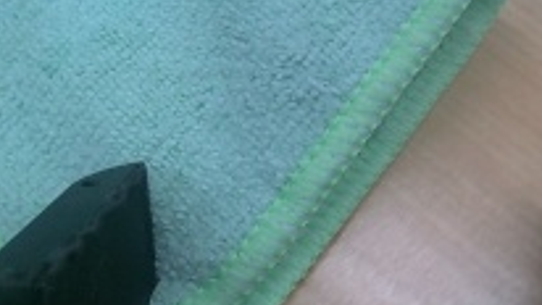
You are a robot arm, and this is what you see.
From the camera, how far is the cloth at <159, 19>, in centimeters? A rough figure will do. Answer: I'd estimate 10cm.
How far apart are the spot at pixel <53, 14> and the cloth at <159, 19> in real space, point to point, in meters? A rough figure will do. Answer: Just about 0.02m.
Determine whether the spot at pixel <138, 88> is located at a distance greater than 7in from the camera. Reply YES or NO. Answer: NO
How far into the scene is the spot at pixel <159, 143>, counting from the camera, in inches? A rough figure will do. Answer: 4in.
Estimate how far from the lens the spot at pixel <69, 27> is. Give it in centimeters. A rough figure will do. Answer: The depth is 11cm.
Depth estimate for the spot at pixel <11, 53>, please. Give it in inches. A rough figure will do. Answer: Roughly 4in from the viewpoint.
